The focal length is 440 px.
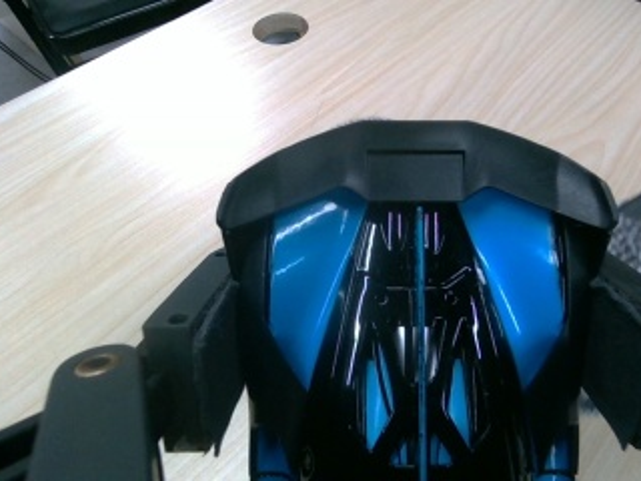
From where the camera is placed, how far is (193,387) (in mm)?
65

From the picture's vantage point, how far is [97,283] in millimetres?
264

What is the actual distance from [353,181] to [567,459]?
0.060 meters

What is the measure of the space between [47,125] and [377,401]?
36.2cm

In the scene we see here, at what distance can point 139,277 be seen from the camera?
26.3 centimetres

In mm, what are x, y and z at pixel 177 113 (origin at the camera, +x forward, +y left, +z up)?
(338, 107, 96)

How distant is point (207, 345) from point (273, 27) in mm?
389

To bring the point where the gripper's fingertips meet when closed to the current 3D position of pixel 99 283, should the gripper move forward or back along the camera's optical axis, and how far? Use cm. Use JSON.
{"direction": "forward", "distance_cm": 15.1}

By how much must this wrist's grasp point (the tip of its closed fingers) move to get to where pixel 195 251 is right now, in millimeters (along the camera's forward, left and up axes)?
(157, 95, 1)

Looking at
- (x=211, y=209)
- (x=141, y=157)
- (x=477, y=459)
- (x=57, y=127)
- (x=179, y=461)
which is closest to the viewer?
(x=477, y=459)

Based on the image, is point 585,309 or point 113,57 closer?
point 585,309

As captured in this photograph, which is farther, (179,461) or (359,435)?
(179,461)

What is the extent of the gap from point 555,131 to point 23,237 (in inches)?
14.19

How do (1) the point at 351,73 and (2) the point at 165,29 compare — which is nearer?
(1) the point at 351,73

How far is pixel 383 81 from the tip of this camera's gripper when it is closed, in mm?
264

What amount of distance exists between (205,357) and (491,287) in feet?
0.152

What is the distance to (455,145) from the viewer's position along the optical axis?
69mm

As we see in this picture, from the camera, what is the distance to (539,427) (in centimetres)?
6.9

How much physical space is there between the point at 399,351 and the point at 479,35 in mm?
372

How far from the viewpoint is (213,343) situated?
0.069 m

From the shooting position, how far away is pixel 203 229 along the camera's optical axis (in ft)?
0.910

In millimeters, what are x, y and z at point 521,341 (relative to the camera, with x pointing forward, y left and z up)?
(69, -33, -17)

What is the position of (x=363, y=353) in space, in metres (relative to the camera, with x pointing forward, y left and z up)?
(0.072, -0.007, -0.019)

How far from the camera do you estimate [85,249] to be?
0.278m

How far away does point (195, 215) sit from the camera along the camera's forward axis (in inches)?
11.17

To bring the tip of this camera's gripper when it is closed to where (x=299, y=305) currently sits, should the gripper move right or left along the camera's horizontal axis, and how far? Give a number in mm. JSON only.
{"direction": "left", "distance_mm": 24}

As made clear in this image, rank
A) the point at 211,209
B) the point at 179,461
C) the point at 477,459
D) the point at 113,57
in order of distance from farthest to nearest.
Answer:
the point at 113,57 > the point at 211,209 > the point at 179,461 > the point at 477,459
